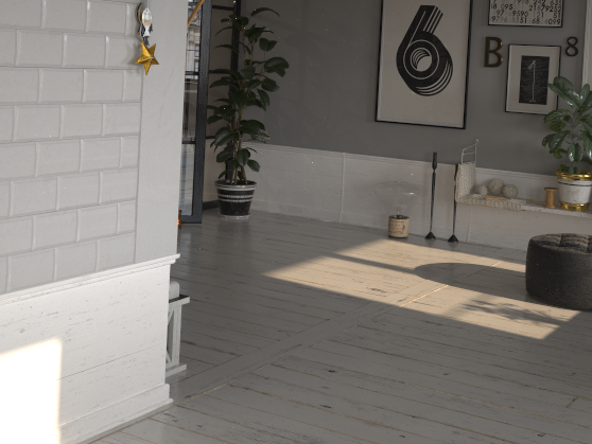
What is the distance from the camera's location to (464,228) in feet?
24.4

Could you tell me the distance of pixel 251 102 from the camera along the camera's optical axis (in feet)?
24.8

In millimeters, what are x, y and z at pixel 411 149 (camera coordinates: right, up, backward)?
(940, 586, -7627)

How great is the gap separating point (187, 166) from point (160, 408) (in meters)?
3.96

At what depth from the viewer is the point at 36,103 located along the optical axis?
3086mm

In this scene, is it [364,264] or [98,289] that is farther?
[364,264]

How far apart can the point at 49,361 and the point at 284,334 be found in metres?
1.69

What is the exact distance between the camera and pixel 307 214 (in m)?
8.25

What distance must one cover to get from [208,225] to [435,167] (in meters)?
1.88

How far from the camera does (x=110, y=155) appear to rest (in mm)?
3392

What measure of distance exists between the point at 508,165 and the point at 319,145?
5.68 feet

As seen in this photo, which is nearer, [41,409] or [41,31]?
[41,31]

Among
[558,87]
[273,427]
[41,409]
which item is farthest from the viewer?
[558,87]

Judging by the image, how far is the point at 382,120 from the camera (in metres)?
7.71

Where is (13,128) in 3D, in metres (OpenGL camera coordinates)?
(-0.89, 0.30, -3.02)

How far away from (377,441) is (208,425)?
0.63m

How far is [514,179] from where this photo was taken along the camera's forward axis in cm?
717

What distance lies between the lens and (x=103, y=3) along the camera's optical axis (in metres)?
3.24

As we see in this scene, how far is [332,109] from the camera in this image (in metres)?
7.99

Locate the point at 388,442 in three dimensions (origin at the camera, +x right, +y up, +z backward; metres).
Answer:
(0.34, -0.80, -3.57)

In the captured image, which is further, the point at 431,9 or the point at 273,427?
the point at 431,9

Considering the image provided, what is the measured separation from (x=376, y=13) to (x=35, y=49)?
4.99 meters

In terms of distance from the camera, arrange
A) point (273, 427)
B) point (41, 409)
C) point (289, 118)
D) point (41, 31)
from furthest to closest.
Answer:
1. point (289, 118)
2. point (273, 427)
3. point (41, 409)
4. point (41, 31)
